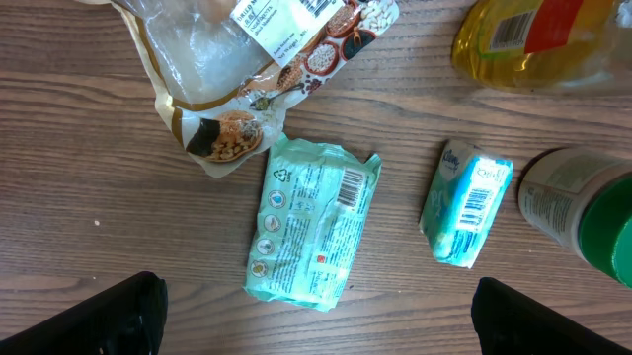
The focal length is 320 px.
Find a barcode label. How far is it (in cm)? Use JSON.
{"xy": [352, 185], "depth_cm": 21.9}
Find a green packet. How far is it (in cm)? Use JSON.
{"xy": [319, 185], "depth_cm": 21.8}
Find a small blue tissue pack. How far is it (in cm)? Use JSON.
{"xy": [475, 173], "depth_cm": 18.7}
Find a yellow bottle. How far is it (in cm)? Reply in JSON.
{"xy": [538, 45], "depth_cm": 13.4}
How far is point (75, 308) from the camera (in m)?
0.070
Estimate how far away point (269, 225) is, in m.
0.227
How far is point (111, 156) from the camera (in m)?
0.232
